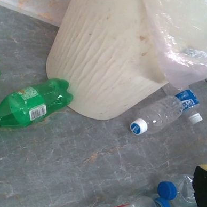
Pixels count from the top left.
The distance from the camera to the green bottle at (25, 110) is 30.5 cm.
From the viewpoint of this photo, the bin wall at (99, 66) is 32.3 cm away.
The distance from the camera to the point at (0, 21) exceeds that to the point at (42, 190) by 12.8 cm.
The range from the camera to the point at (4, 28) is 43.7 cm.
In this image, the depth of the point at (39, 161) is roughly 33.5 cm.
